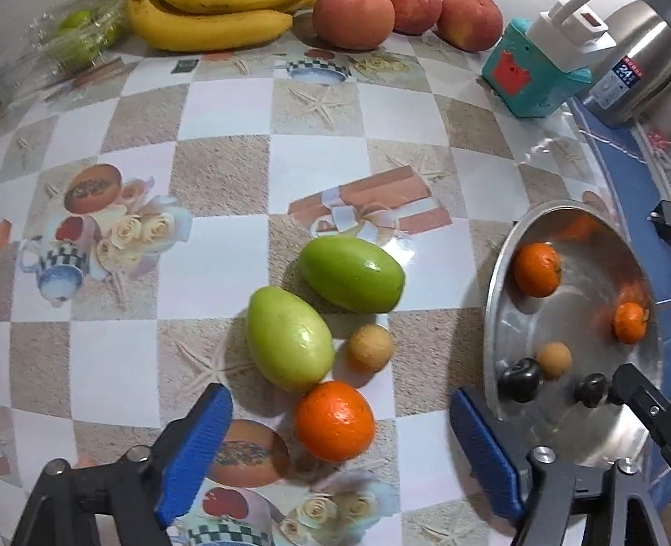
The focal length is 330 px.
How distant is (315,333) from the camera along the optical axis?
5.65 inches

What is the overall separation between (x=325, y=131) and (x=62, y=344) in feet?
0.748

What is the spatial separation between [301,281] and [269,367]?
5.8cm

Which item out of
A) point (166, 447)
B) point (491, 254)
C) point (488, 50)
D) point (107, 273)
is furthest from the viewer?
point (488, 50)

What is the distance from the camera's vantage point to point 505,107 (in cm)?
26.5

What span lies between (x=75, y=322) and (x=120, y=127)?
14.8cm

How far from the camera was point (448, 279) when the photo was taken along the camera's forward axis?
7.79 inches

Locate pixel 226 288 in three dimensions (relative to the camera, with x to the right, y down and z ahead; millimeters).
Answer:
(-61, 8, 175)

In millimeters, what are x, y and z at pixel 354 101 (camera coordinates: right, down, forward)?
(14, -133, 227)

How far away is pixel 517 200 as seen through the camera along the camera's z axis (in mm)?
226

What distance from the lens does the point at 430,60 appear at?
0.266 m

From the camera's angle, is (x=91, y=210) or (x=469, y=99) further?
(x=469, y=99)

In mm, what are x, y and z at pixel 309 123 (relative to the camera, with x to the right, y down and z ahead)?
(-19, -107, 214)

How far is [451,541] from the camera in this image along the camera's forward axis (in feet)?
0.482

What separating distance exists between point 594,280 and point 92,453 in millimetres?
402

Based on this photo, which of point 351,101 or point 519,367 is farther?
point 351,101

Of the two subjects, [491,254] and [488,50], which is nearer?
[491,254]

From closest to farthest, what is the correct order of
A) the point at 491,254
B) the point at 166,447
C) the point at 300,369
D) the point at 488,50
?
the point at 166,447
the point at 300,369
the point at 491,254
the point at 488,50

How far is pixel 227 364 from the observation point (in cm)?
16.4

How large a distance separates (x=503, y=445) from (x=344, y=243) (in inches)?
4.62

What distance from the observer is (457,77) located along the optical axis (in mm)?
263

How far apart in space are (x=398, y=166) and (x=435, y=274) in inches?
3.12

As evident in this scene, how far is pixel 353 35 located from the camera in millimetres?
224
